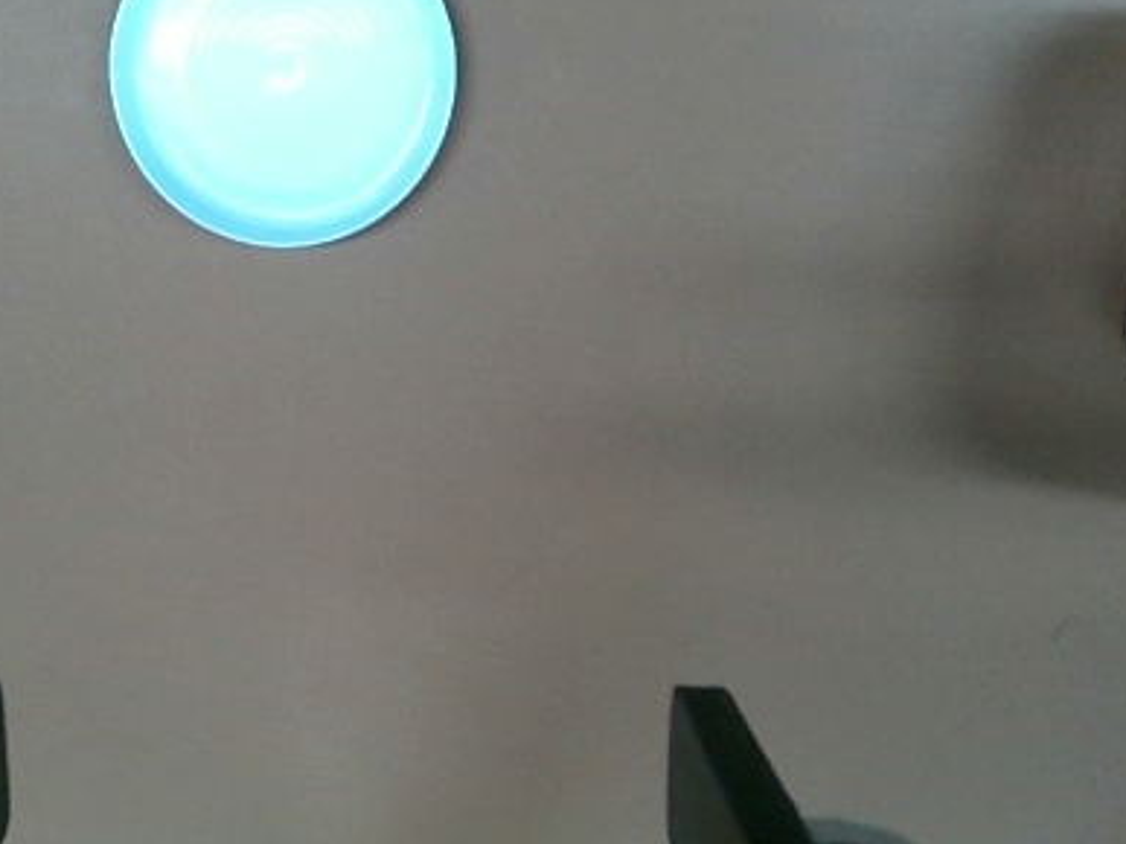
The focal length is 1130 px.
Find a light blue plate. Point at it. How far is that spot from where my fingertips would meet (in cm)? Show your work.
Where the fingertips would meet: at (337, 750), depth: about 16.4 cm
Light blue plate: at (286, 50), depth: about 60.2 cm
Ahead = object depth - fingertip depth = 60.2 - 16.4 = 43.8 cm
Right of the fingertips: about -5.4 cm
Down from the fingertips: about -20.8 cm
Total distance = sqrt(ahead^2 + right^2 + down^2) = sqrt(43.8^2 + (-5.4)^2 + (-20.8)^2) = 48.8 cm
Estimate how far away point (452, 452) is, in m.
0.648
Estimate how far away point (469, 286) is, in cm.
62.9
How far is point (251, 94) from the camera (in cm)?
60.9
